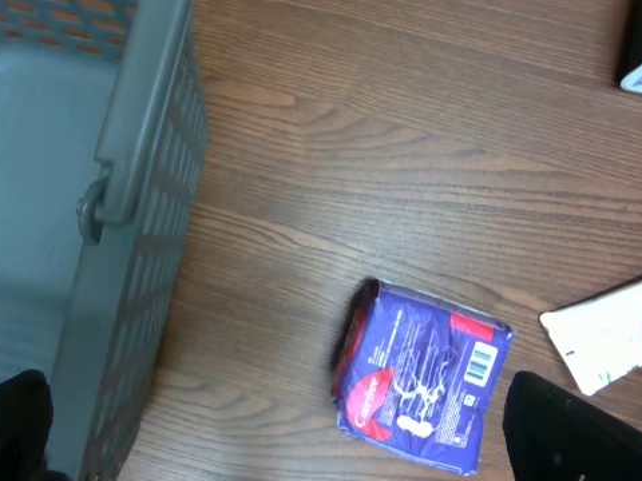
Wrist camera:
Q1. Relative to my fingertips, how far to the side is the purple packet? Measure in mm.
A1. 126 to the right

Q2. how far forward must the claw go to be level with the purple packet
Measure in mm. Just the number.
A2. 204

